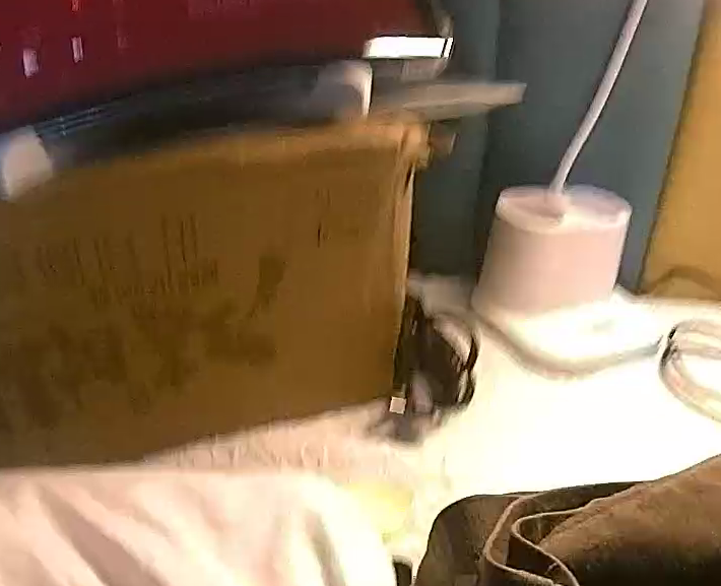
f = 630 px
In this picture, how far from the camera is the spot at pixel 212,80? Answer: 24 centimetres
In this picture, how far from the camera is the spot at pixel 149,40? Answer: 23 centimetres
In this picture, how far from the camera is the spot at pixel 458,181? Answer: 37 centimetres
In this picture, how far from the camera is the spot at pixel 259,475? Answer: 21 centimetres
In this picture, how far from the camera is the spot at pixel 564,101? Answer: 34 centimetres
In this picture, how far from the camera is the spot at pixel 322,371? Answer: 28 centimetres
